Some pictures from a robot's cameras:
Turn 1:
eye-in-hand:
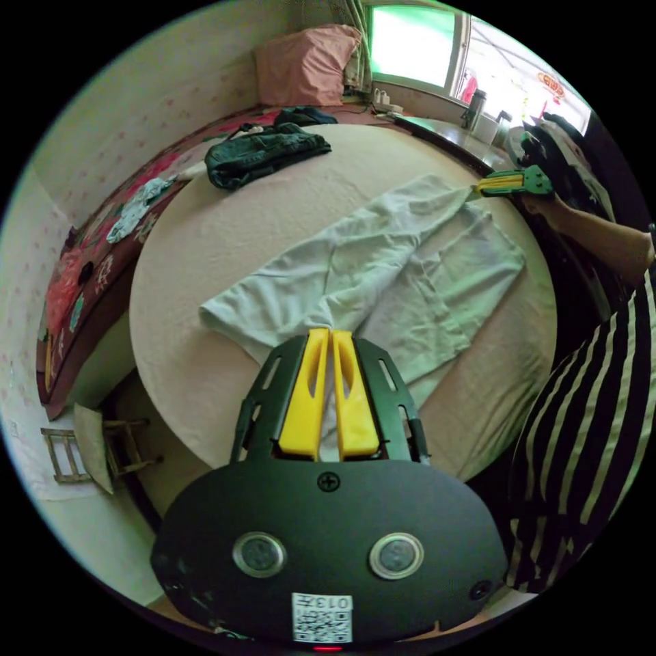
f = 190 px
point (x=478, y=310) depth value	214 millimeters
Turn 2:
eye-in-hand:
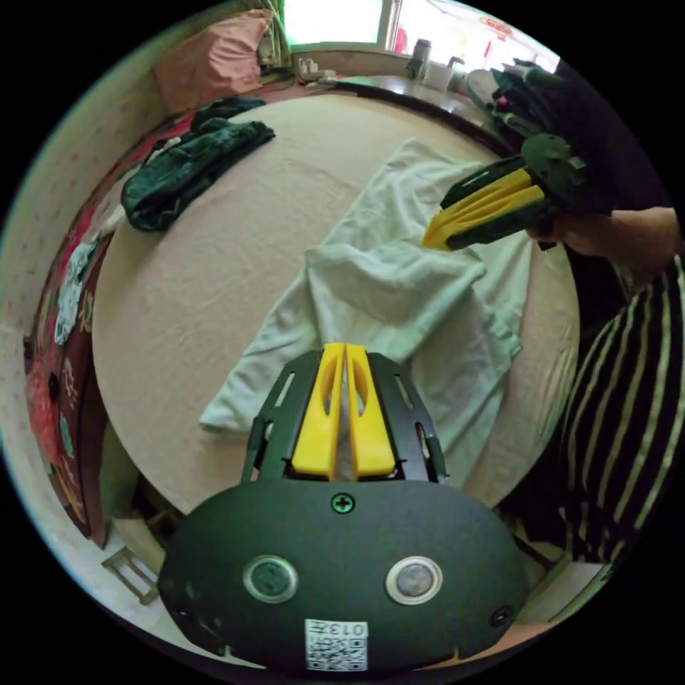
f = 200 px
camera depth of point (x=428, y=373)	170 millimeters
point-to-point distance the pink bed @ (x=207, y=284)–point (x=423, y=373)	235 millimeters
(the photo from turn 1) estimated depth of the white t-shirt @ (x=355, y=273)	225 millimeters
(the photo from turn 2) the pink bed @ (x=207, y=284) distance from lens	178 millimeters
